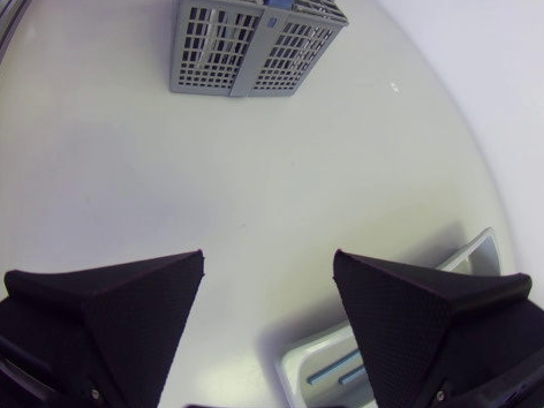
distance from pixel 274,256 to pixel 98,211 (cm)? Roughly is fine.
Somewhere around 15 centimetres.
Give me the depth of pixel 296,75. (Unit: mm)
About 256 millimetres.
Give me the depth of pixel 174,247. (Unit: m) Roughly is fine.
Depth: 0.20 metres.
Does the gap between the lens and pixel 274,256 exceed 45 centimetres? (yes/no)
No
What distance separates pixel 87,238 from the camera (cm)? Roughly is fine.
Looks like 17 centimetres.
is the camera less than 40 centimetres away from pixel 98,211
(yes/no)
Yes
